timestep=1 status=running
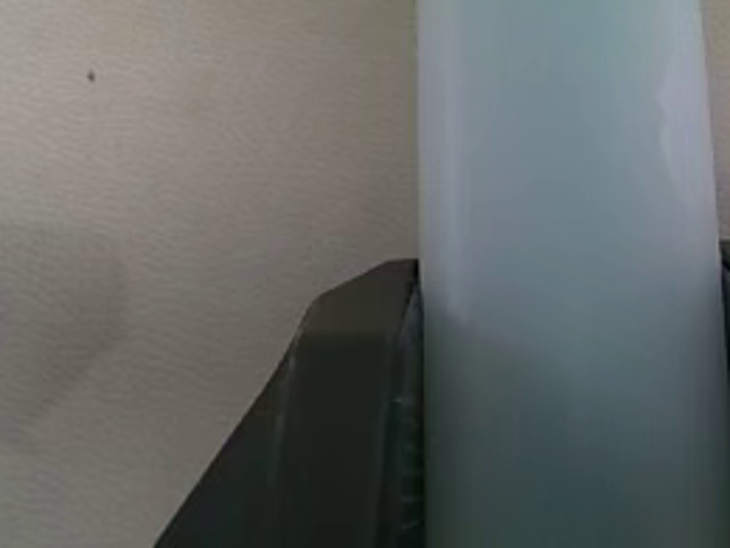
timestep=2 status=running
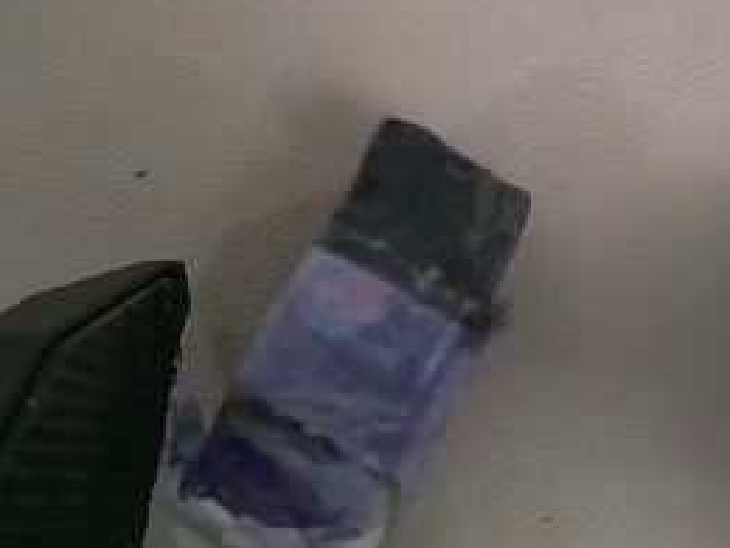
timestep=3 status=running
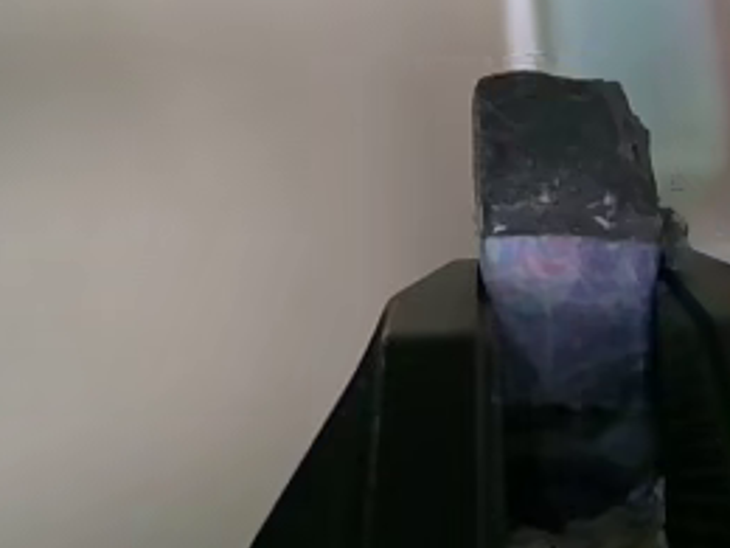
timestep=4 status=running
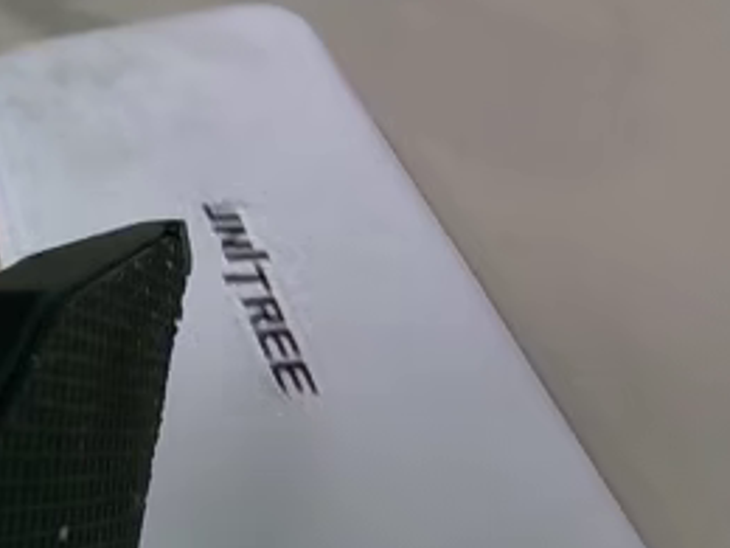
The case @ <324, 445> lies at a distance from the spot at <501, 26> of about 19.9 centimetres.
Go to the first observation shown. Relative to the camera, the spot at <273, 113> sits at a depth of 10.6 centimetres.
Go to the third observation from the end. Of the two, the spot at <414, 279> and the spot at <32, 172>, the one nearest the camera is the spot at <414, 279>.
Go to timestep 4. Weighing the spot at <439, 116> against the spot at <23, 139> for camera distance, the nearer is the spot at <23, 139>.
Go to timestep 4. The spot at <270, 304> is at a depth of 21.4 centimetres.
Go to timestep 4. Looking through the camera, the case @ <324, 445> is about 19.3 centimetres away.
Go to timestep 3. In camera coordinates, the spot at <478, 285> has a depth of 9.0 centimetres.
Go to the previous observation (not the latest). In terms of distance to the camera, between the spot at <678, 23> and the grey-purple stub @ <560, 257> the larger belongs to the spot at <678, 23>.
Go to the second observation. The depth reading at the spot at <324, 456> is 8.8 centimetres.
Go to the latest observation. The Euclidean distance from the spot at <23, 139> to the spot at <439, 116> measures 11.1 centimetres.
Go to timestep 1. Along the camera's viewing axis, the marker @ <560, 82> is 8.4 centimetres out.
